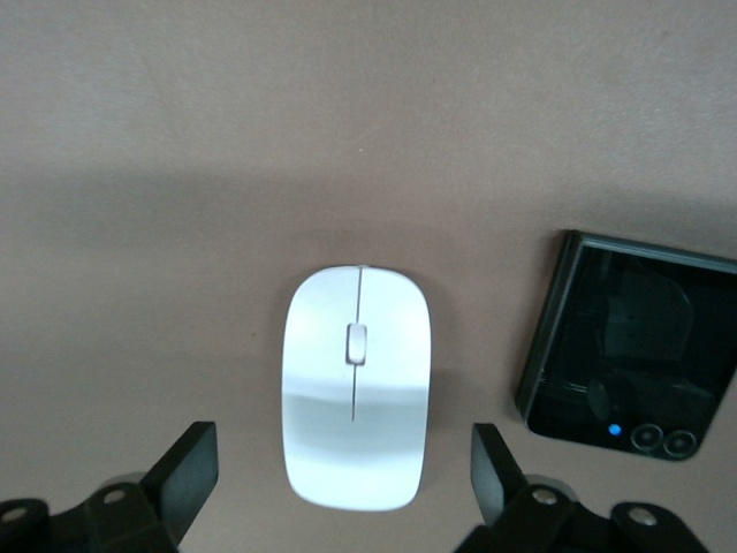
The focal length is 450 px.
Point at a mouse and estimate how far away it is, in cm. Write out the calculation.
Position in the image: (357, 356)
Edge pixels: (282, 384), (428, 391)
Span in the image = sqrt((428 - 282)^2 + (391 - 384)^2) = 146 px
Actual span ≈ 5.5 cm
Distance = focal length * actual span / span in the image = 450 * 5.5 / 146 = 17.0 cm
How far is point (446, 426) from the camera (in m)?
0.193
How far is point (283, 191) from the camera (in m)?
0.172
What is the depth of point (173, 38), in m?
0.160
